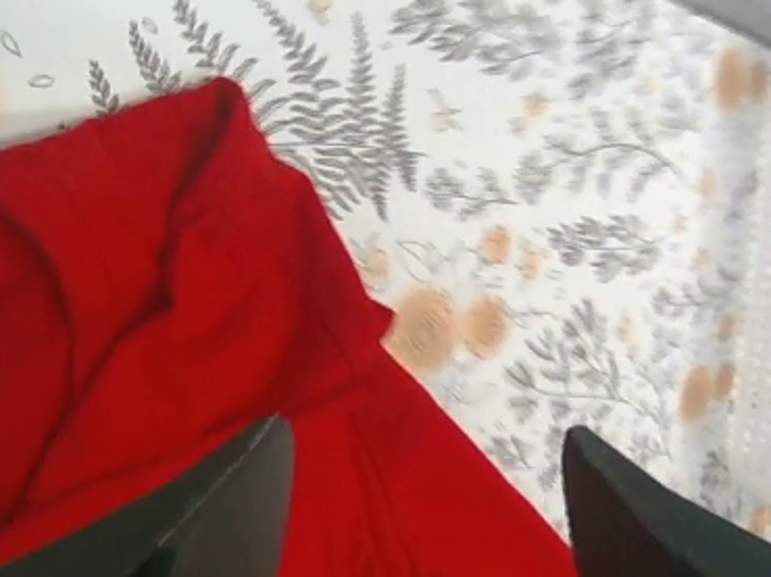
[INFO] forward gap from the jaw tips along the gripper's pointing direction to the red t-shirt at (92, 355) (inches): 2.9
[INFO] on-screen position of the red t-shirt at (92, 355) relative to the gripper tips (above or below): above
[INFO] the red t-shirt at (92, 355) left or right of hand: left
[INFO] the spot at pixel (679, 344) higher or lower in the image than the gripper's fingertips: higher
